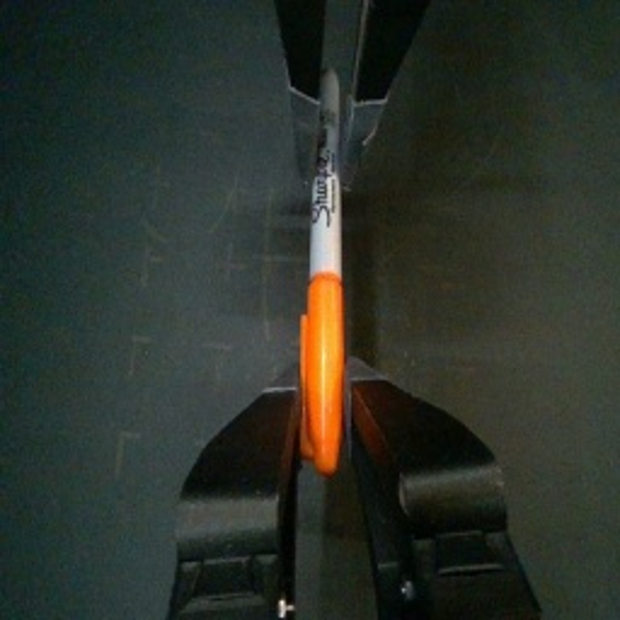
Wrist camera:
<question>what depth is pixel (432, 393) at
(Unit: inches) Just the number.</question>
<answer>6.8</answer>
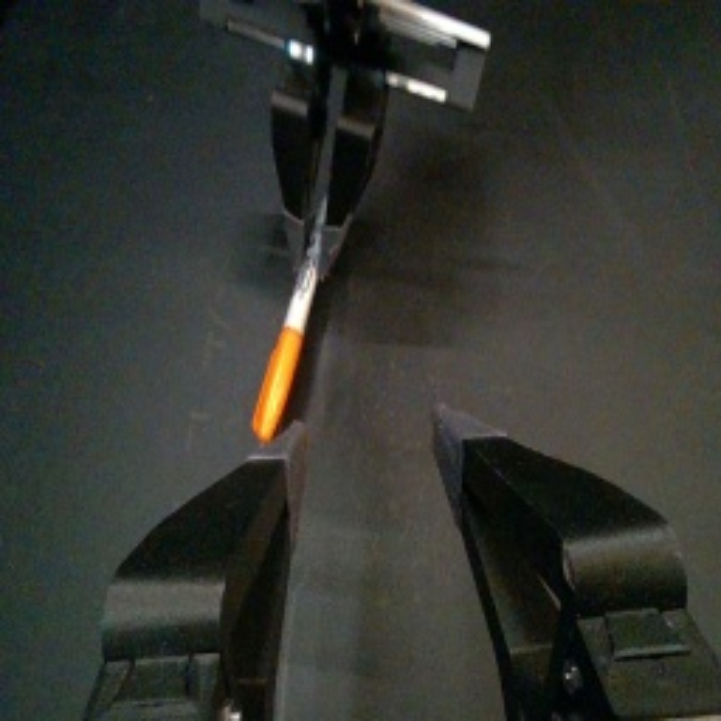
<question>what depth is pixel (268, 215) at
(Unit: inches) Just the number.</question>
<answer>11.1</answer>
